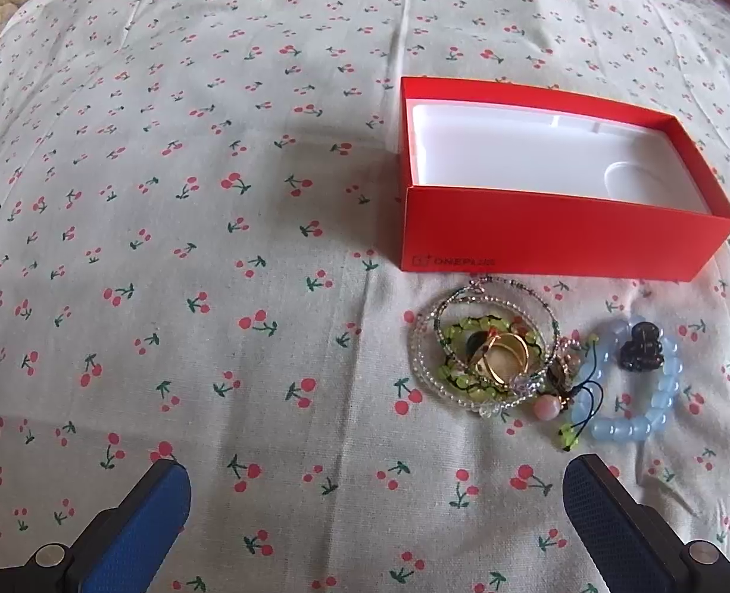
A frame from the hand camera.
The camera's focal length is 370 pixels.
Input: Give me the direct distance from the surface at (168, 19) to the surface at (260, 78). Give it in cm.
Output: About 20.1 centimeters
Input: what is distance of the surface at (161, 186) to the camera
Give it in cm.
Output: About 24.2 centimeters
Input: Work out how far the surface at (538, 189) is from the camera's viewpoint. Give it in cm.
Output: About 20.1 centimeters
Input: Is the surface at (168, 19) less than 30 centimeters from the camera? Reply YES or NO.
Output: NO
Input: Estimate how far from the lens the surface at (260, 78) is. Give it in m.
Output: About 0.294 meters
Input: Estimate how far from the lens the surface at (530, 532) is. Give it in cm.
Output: About 14.9 centimeters
